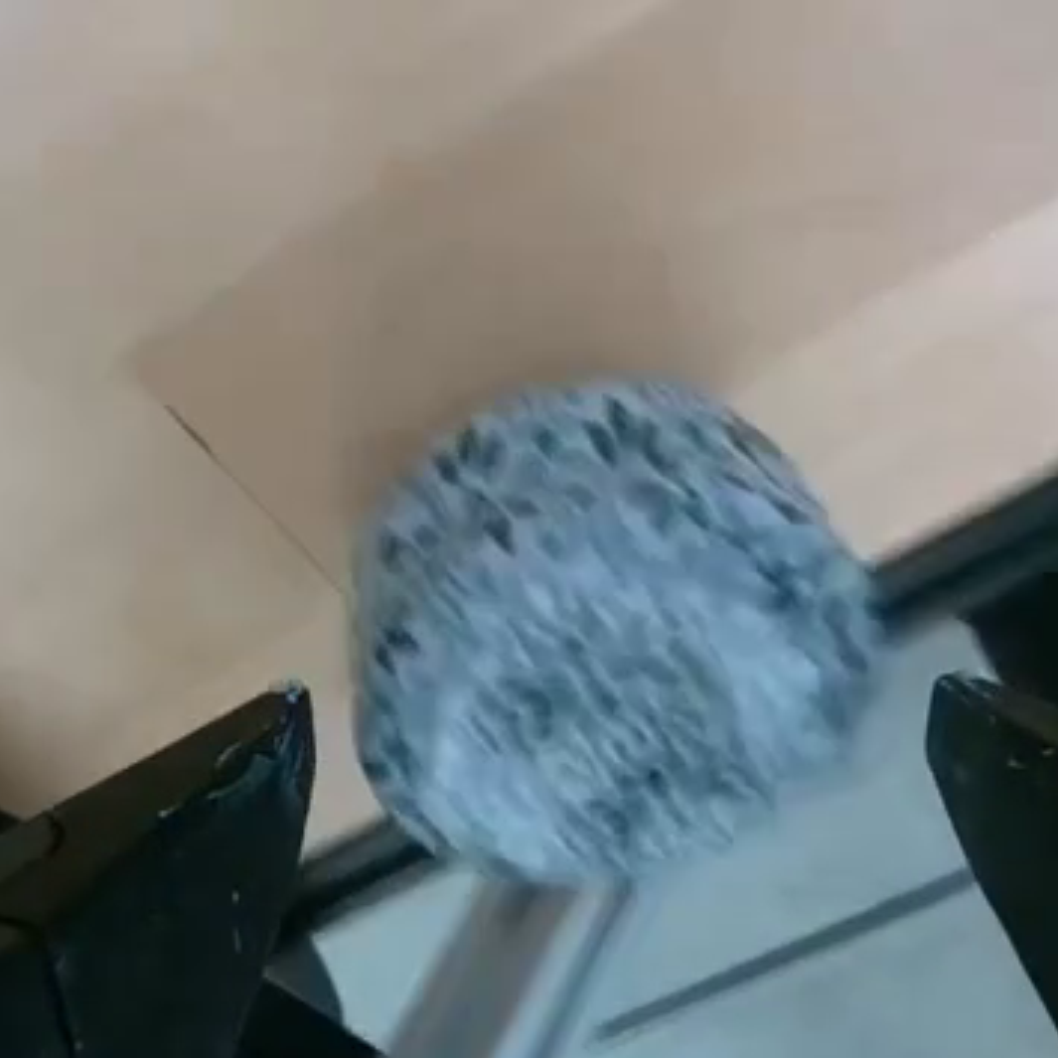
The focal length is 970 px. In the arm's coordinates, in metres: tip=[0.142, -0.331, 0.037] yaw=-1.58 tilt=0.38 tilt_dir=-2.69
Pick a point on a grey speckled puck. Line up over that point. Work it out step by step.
Grey speckled puck: pixel (609, 627)
Going straight down, the gripper lands at: (615, 714)
Gap right in the picture ≈ -0.002 m
Gap up in the picture ≈ 0.016 m
Picture right, in the arm's axes = (cos(yaw), sin(yaw)) = (cos(-1.58), sin(-1.58)) = (-0.009, -1.000)
Picture up, in the arm's axes = (-sin(yaw), cos(yaw)) = (1.000, -0.009)
Move = gap right * picture right + gap up * picture up = -0.002 * (-0.009, -1.000) + 0.016 * (1.000, -0.009) = (0.016, 0.002) m
Target = tip + move = (0.142, -0.331) + (0.016, 0.002) = (0.158, -0.329) m
Distance to move = sqrt(0.016^2 + 0.002^2) = 0.016 m
Already lined up (within 0.02 m)? 0.016 < 0.02, so yes
